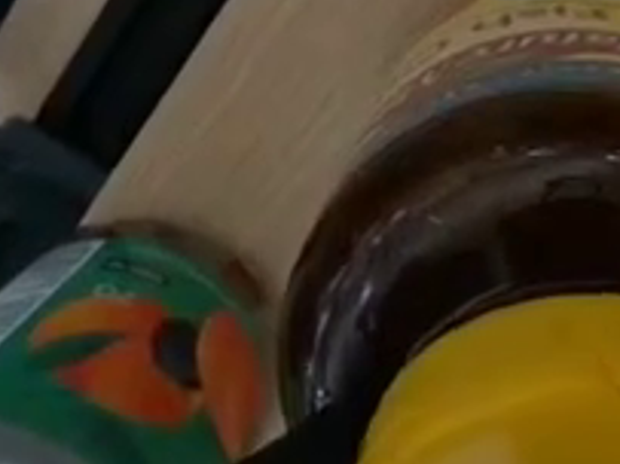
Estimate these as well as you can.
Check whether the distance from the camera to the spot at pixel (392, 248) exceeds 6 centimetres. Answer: Yes.
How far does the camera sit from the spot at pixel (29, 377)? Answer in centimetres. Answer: 18.0 centimetres.
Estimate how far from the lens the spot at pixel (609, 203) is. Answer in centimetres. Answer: 9.9 centimetres.
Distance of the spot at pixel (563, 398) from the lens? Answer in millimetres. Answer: 77 millimetres.
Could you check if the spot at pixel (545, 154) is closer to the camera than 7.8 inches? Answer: Yes.
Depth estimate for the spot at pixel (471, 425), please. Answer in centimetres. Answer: 7.9 centimetres.
